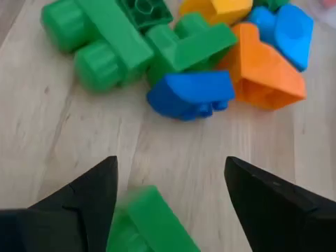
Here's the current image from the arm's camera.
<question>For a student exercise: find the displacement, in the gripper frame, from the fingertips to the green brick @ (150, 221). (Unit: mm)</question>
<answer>left: 11 millimeters / down: 29 millimeters / back: 5 millimeters</answer>
